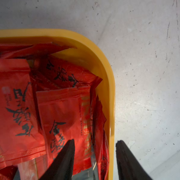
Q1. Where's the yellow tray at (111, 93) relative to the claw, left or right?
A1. right

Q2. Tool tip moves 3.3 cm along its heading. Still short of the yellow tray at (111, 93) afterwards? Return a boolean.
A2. false

